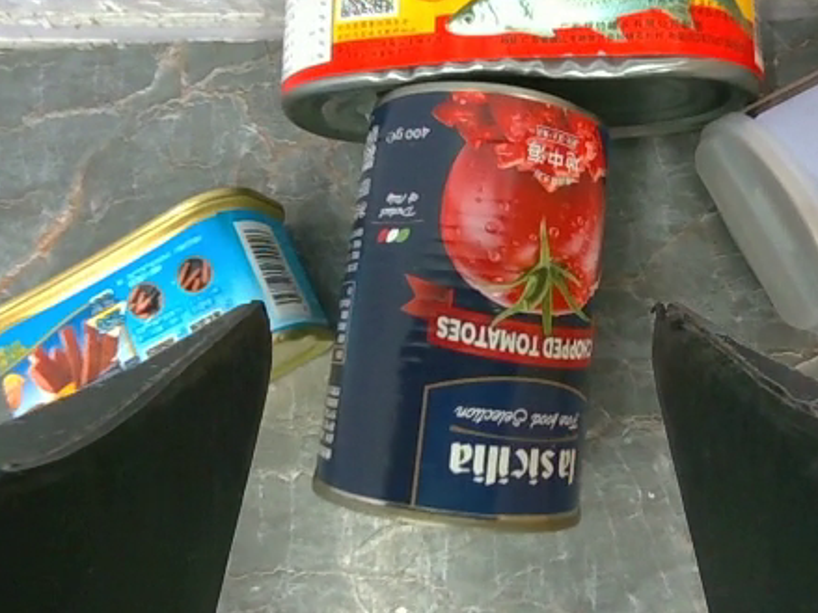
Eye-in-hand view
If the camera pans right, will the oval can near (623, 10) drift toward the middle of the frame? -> yes
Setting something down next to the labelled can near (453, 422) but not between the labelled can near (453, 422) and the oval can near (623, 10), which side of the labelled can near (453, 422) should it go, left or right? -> left
